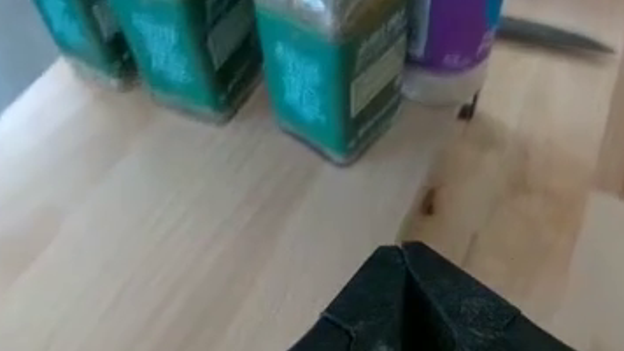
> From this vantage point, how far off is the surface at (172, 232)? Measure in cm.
22.9 cm.
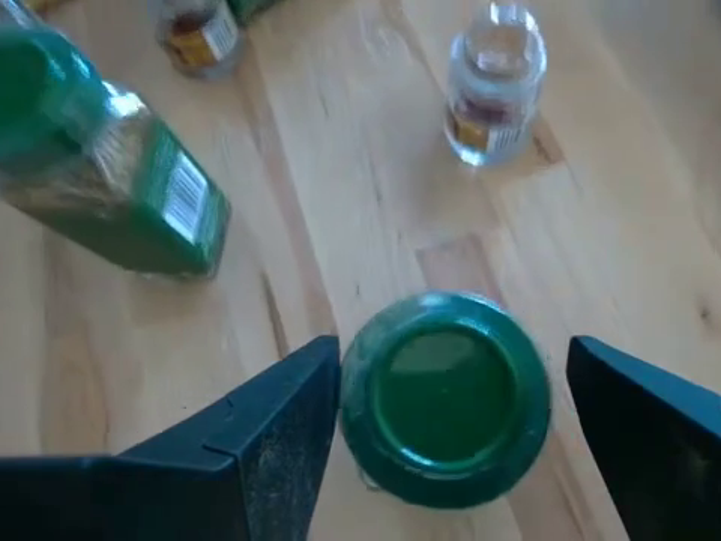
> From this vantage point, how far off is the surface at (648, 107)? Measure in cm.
23.3 cm.
